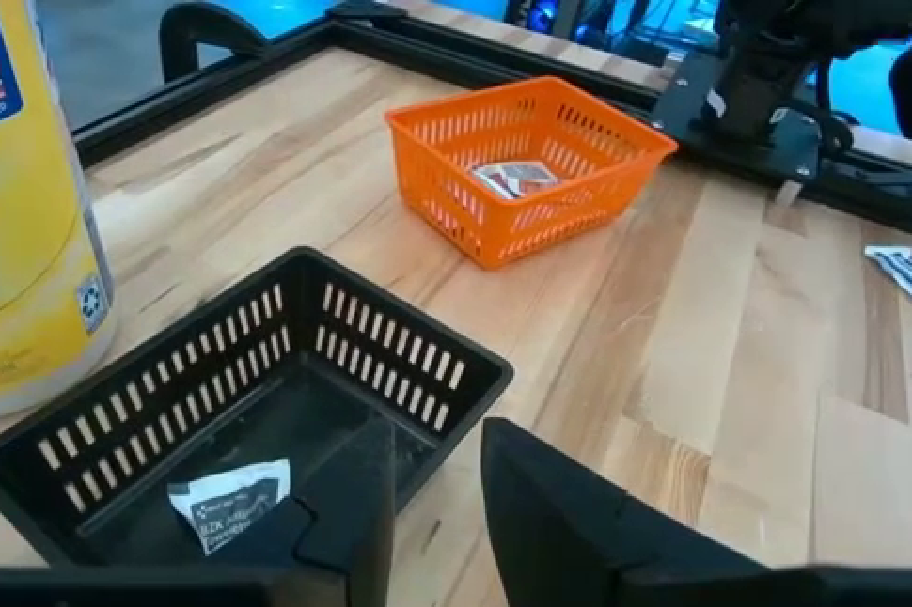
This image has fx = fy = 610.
From this photo, how wide is the orange tray? Tell me briefly. Answer: Close to 17.5 cm.
